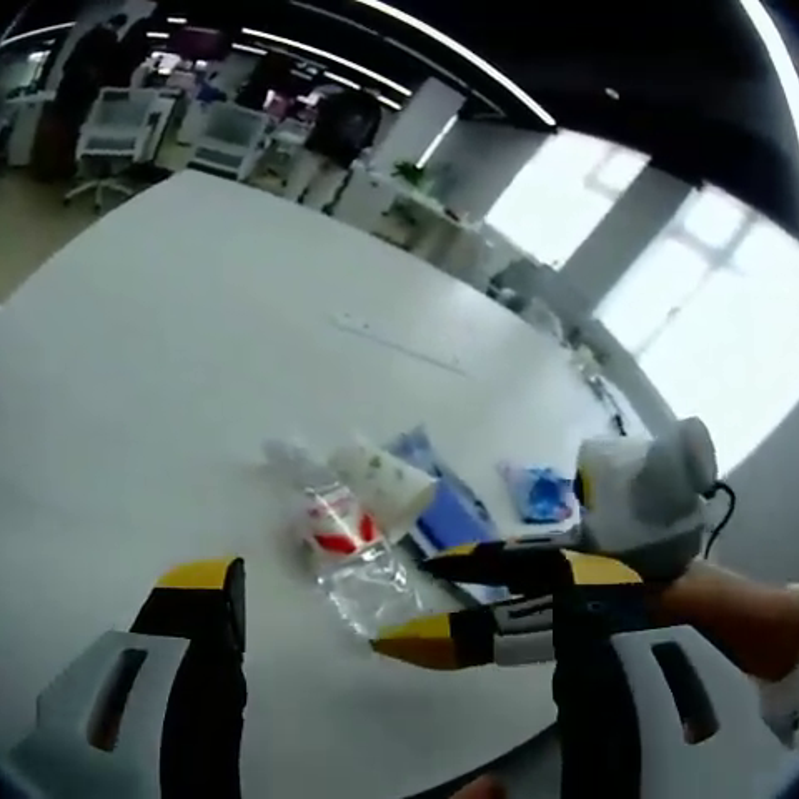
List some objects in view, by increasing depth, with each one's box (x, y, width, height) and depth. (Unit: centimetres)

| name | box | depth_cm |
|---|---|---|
| clear plastic bottle | [265, 441, 158, 197] | 26.3 |
| white paper cup | [328, 441, 108, 90] | 26.5 |
| blue plastic packet | [388, 426, 121, 178] | 36.6 |
| blue plastic packet | [498, 461, 76, 63] | 48.0 |
| white office chair | [188, 103, 83, 78] | 177.7 |
| green potted plant | [391, 160, 35, 28] | 296.1 |

